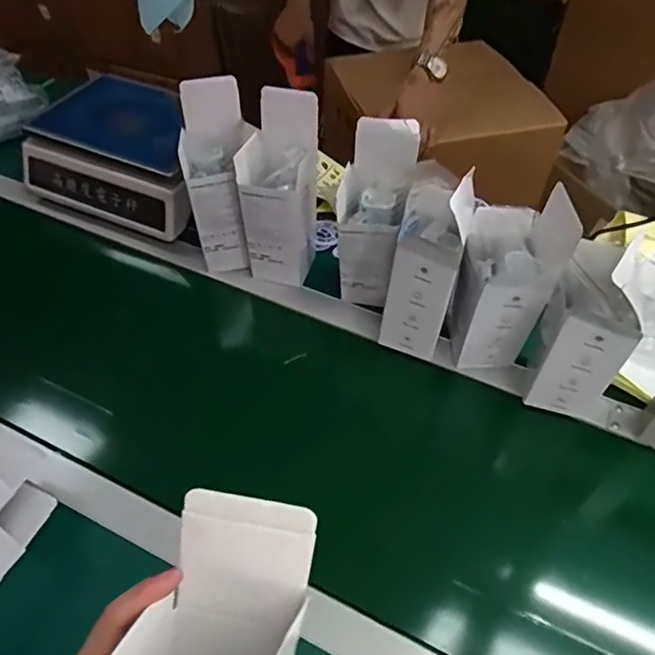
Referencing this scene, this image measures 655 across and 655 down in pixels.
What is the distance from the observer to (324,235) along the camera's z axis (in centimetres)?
85.9

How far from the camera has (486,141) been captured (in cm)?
107.6

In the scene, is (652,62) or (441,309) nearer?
(441,309)

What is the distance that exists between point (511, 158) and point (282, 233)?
1.943 feet

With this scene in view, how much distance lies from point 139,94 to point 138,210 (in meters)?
0.242

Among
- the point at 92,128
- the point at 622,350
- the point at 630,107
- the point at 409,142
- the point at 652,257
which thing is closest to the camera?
the point at 622,350

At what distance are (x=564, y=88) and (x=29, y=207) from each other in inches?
59.10

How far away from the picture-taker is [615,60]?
1.620m

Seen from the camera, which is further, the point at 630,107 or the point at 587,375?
the point at 630,107

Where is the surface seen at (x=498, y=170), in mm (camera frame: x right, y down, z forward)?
(332, -304, 1124)

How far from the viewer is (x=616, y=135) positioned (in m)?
1.474

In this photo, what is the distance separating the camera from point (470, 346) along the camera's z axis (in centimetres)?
67.7

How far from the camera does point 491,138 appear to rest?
3.519ft

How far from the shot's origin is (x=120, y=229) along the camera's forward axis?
0.876 m

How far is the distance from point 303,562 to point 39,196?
2.702 ft

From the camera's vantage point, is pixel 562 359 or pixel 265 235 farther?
pixel 265 235

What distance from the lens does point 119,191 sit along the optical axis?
0.834m

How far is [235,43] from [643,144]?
41.63 inches

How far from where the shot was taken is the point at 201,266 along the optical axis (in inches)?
32.92

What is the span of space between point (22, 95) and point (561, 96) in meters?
1.456

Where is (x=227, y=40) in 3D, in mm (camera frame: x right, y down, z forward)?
(-256, -731, 1477)

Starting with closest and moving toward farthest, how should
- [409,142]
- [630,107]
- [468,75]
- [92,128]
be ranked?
[409,142], [92,128], [468,75], [630,107]

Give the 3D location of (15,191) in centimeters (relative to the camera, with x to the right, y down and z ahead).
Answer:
(-50.9, -22.2, 94.4)
